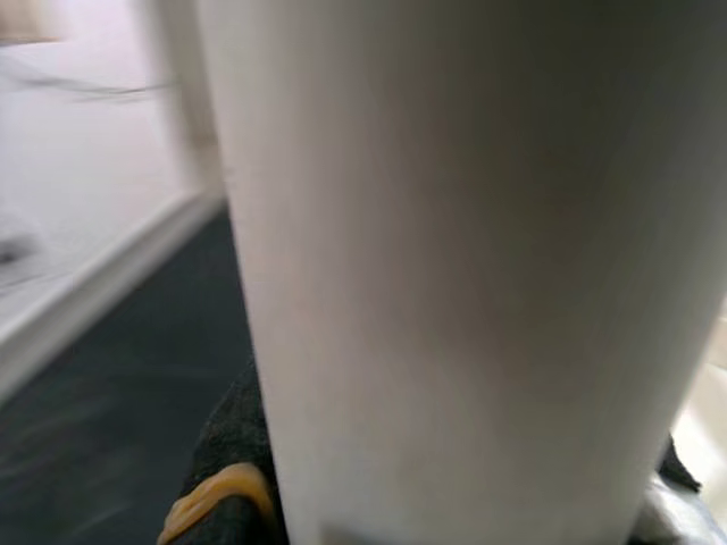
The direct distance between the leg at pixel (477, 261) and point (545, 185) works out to 0.009 m.
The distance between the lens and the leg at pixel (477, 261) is 0.045 m.
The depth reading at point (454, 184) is 0.042 m.
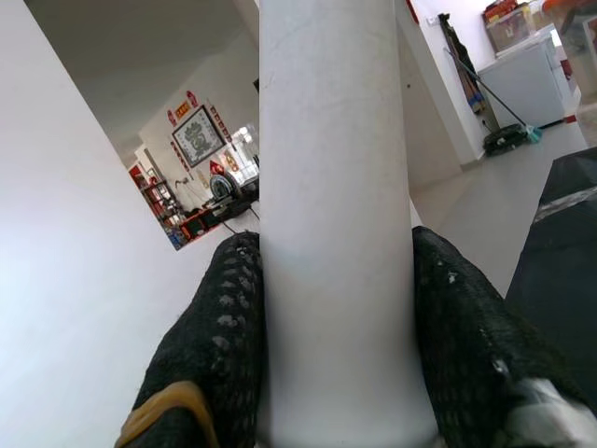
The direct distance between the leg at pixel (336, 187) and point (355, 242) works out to 0.011 m.
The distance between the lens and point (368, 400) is 0.073 m.
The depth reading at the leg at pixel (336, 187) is 0.073 m.
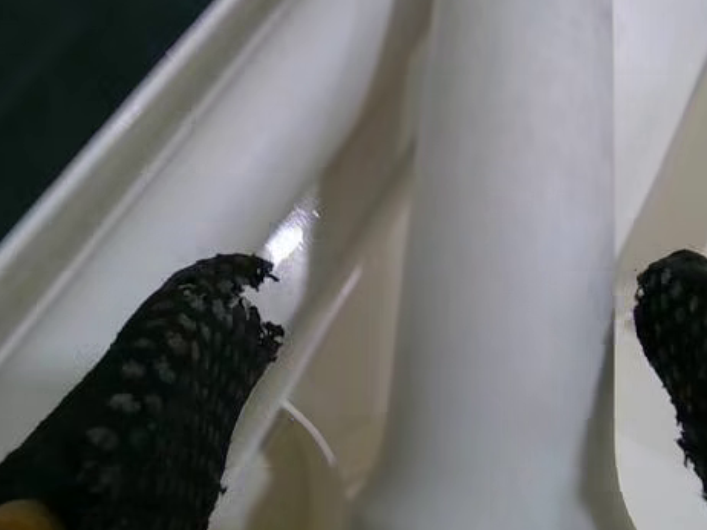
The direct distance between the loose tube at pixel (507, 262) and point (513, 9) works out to 0.040 m.
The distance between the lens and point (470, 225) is 0.090 m.
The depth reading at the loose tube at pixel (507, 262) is 0.087 m.
